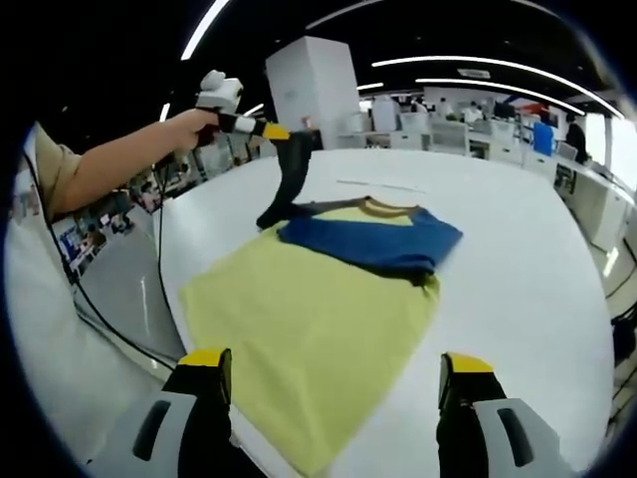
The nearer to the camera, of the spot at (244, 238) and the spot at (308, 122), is the spot at (244, 238).
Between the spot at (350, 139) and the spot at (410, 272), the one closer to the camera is the spot at (410, 272).
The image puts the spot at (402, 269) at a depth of twenty-five centimetres.
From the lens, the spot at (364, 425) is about twelve centimetres away.
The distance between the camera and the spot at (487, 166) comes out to sixty-one centimetres.
